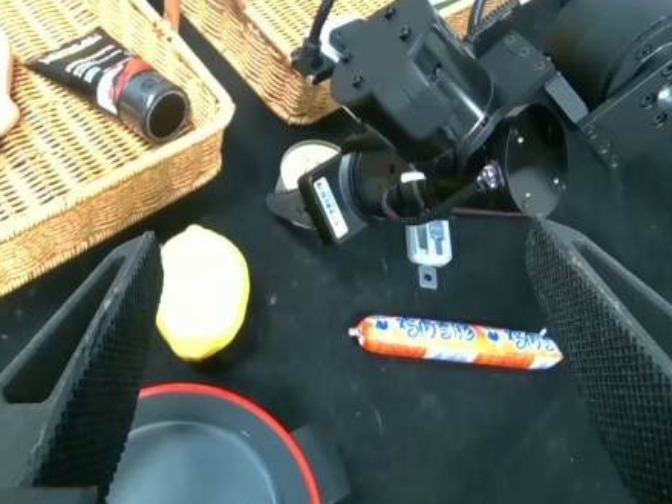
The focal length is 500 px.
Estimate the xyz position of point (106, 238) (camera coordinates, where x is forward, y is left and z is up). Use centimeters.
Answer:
(34.7, 16.6, 1.0)

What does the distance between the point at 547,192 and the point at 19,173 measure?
34.8cm

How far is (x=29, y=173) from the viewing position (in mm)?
344

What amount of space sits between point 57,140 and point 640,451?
399 mm

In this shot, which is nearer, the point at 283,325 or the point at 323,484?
the point at 323,484

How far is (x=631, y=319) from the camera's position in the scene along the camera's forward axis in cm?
9.5

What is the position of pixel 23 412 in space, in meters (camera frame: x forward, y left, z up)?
(0.067, 0.044, -0.023)

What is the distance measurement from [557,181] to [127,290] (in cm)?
24.2

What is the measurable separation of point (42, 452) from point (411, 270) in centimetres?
37.0

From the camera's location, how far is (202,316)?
296 mm

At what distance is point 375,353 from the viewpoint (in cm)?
37.2

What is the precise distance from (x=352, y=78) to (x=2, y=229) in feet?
0.680

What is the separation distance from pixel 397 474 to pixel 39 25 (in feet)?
1.498

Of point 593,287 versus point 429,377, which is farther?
point 429,377

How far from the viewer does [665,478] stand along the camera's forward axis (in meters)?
0.084

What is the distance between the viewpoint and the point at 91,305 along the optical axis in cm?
9.0

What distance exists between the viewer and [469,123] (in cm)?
23.3

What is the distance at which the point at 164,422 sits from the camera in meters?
0.303

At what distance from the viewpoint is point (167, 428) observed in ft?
0.996

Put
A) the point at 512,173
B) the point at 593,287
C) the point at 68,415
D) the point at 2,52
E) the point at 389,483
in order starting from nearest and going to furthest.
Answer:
1. the point at 68,415
2. the point at 593,287
3. the point at 512,173
4. the point at 389,483
5. the point at 2,52

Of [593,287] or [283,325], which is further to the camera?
[283,325]

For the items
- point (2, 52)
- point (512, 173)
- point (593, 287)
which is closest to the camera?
point (593, 287)

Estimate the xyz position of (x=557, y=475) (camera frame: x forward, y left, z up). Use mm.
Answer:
(371, -163, -165)
